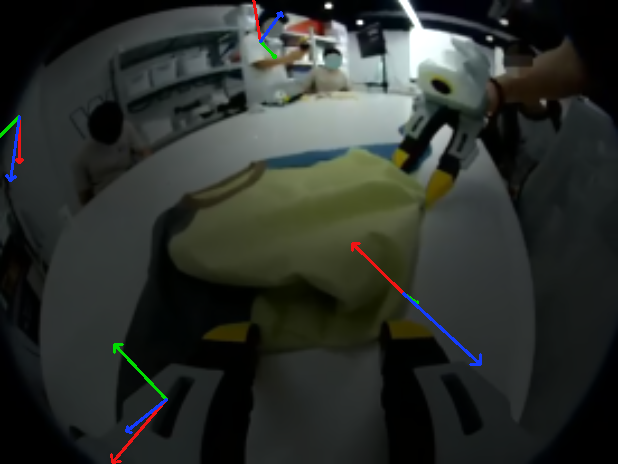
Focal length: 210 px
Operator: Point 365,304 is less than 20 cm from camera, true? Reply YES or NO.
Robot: YES
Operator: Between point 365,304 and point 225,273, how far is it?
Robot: 8.9 cm
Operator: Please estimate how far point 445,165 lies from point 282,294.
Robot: 21.1 cm
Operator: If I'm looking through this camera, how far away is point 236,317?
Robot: 13.0 cm
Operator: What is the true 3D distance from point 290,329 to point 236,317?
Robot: 4.1 cm
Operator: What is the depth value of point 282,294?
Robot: 13.8 cm
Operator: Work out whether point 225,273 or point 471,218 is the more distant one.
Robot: Point 471,218
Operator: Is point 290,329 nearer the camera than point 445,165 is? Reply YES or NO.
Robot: YES
